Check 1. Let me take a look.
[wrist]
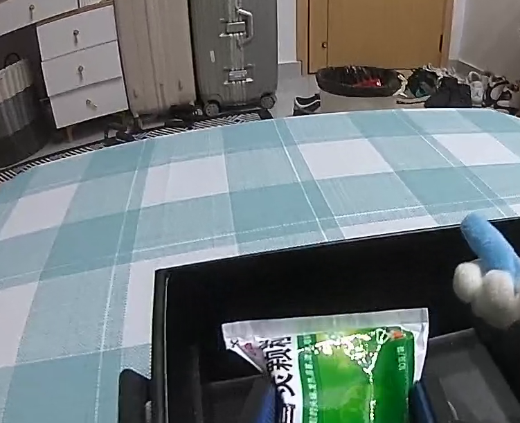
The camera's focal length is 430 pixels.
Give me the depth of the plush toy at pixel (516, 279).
11.7cm
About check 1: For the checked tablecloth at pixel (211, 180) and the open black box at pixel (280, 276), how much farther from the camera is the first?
21.1cm
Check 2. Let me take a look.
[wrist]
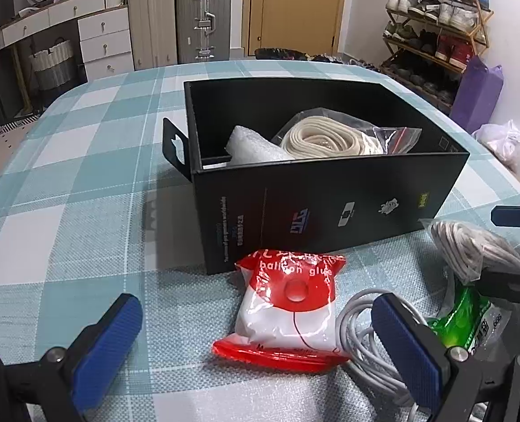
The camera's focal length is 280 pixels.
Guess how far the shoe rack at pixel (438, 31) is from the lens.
108.8cm
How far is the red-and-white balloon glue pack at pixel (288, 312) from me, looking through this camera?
11.8cm
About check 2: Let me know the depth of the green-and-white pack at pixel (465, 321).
11.8cm
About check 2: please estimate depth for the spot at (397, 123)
20.6cm
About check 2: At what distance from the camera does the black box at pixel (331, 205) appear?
13.8cm
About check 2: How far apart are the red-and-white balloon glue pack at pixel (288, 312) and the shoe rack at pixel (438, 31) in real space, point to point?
179.4cm
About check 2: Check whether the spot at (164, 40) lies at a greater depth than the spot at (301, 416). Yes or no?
yes
